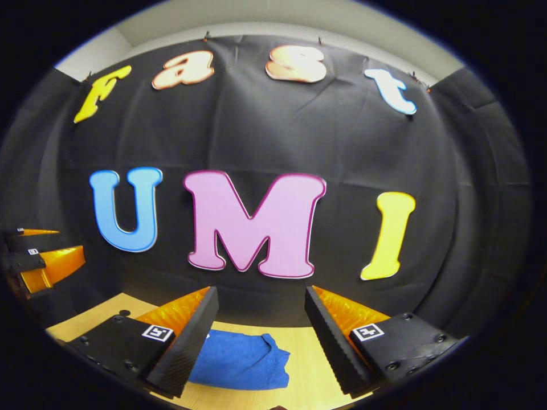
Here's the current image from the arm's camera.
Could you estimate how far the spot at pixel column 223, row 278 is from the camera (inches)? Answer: 18.5 in
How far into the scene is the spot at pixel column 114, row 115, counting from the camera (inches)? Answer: 15.9 in
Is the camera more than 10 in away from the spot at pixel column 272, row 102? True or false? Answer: True
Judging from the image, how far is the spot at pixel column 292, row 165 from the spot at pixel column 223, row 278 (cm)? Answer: 39.9 cm
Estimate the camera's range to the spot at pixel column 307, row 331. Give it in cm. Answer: 51.5 cm
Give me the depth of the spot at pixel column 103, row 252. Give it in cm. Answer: 46.0 cm
